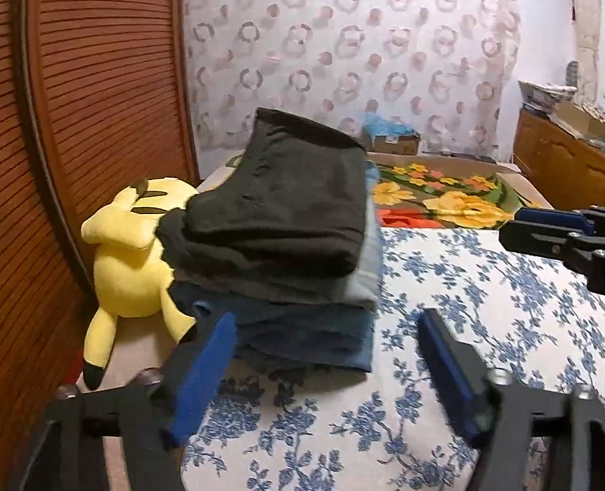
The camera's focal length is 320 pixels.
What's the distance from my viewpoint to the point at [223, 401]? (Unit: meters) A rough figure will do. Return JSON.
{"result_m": 0.23}
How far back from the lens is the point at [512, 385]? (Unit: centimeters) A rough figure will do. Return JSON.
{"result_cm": 6}
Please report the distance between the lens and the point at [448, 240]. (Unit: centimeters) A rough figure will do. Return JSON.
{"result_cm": 40}
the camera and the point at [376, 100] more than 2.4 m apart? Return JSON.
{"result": false}
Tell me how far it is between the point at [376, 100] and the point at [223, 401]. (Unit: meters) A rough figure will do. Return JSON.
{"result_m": 1.92}
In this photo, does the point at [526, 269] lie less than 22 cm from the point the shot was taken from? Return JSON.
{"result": false}
